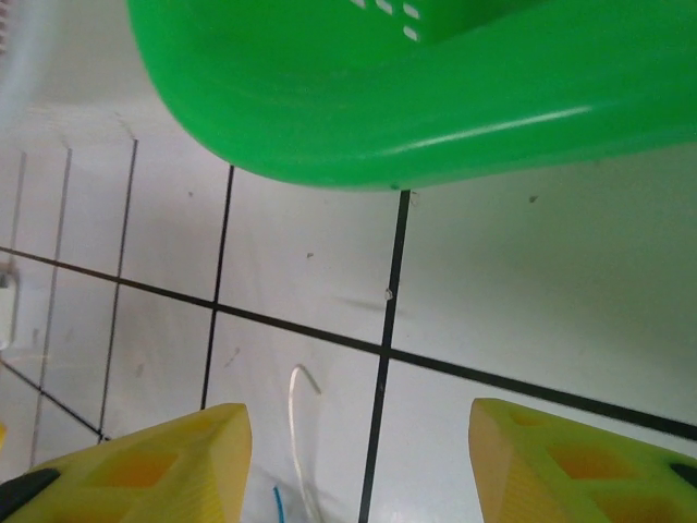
> Find the distance between the spot at column 100, row 136 and the spot at column 208, row 135. I need it in centimeters. No need to be exact.
26 centimeters
> I need to know: is the spot at column 68, row 478 nearer the camera than the spot at column 396, row 418 is? Yes or no?
yes
> Would the spot at column 230, row 294 be more than 50 centimeters from the camera in this shot? Yes or no?
no
> Can you see whether the spot at column 77, row 368 or the spot at column 208, row 135 is farther from the camera?
the spot at column 77, row 368
